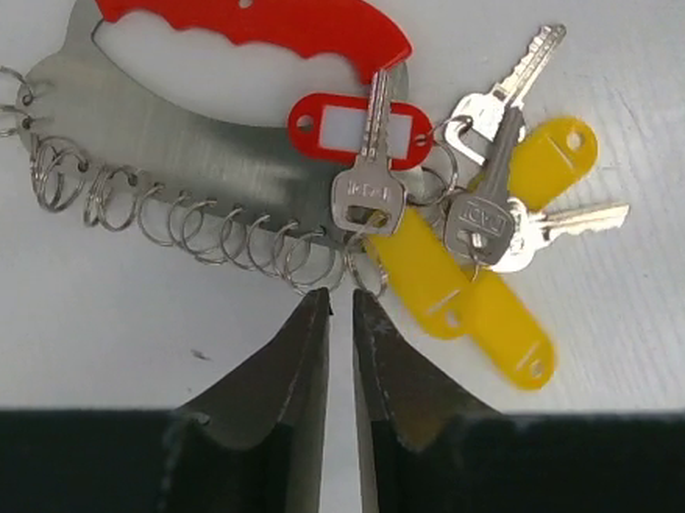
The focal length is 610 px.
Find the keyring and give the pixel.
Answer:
[233, 81]

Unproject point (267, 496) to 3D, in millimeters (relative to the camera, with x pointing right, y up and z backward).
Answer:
(-9, -28, -72)

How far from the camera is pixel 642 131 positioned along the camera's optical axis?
7.81 inches

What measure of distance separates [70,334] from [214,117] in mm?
98

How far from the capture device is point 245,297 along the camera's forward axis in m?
0.22

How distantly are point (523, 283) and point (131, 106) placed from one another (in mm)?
151

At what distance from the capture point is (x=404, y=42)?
0.654 ft

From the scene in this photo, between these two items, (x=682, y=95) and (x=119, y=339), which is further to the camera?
(x=119, y=339)

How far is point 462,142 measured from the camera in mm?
205

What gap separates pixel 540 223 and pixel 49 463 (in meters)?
0.19

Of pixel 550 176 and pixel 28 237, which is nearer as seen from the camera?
pixel 550 176

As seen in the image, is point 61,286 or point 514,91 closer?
point 514,91

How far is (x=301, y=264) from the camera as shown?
0.22 meters

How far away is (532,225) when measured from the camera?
205 millimetres

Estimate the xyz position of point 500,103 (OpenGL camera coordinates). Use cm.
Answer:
(5.3, 5.1, -20.2)

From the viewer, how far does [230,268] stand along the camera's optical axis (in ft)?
0.72

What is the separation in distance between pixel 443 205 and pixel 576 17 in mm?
75

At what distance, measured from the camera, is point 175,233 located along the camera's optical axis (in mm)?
221
